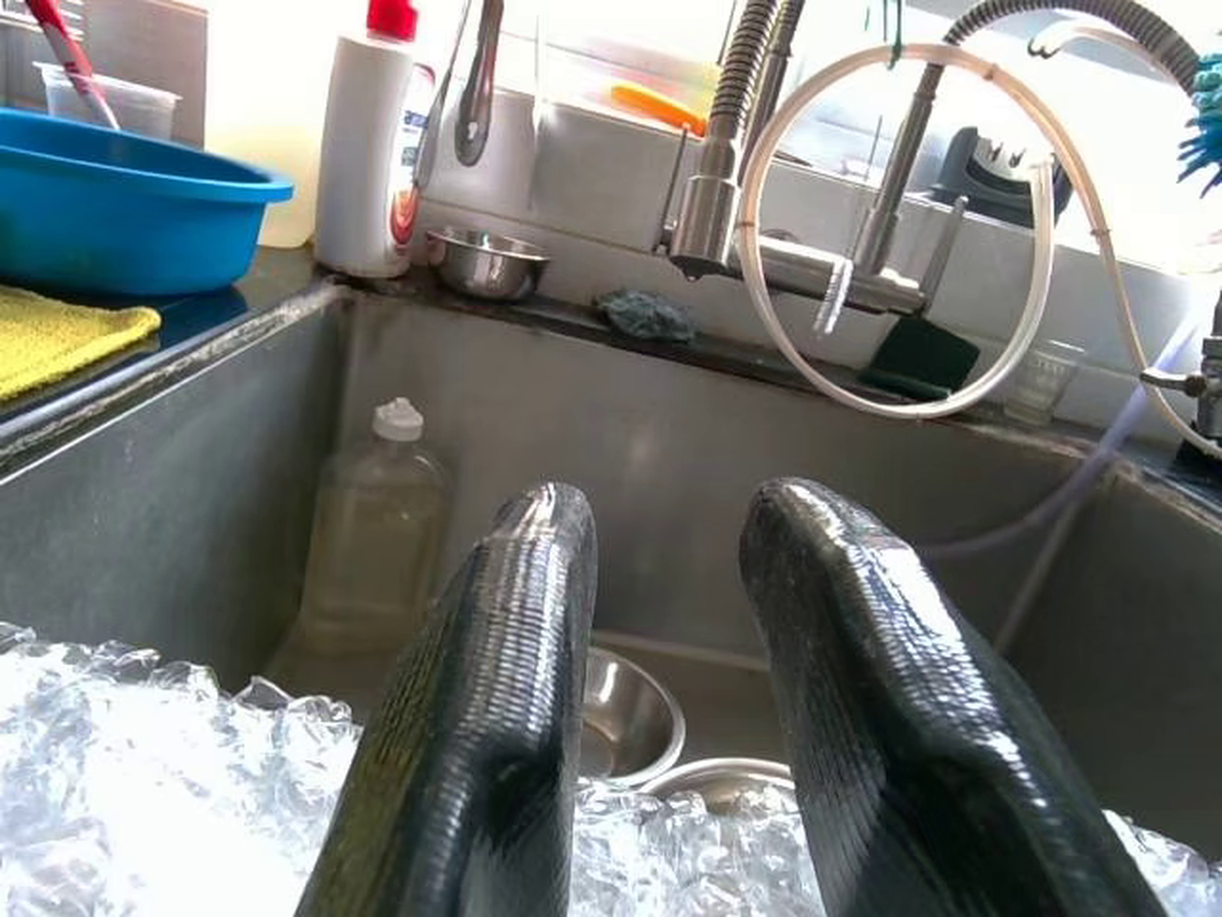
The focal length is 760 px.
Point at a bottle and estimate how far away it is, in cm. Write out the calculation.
Location: (384, 495)
Endpoints: (360, 652), (399, 397)
Apparent size = √((399 - 360)² + (652 - 397)²) = 258 px
Actual size ≈ 17.0 cm
Depth = focal length × actual size / apparent size = 760 × 17.0 / 258 = 50.1 cm
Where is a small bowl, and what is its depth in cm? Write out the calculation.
Location: (485, 266)
Endpoints: (428, 252), (539, 278)
Apparent size = √((539 - 428)² + (278 - 252)²) = 114 px
Actual size ≈ 7.4 cm
Depth = focal length × actual size / apparent size = 760 × 7.4 / 114 = 49.3 cm
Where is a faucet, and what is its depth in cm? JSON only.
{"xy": [697, 239], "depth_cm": 29.2}
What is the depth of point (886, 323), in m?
0.547
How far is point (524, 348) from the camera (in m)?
0.502
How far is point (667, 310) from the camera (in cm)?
51.7
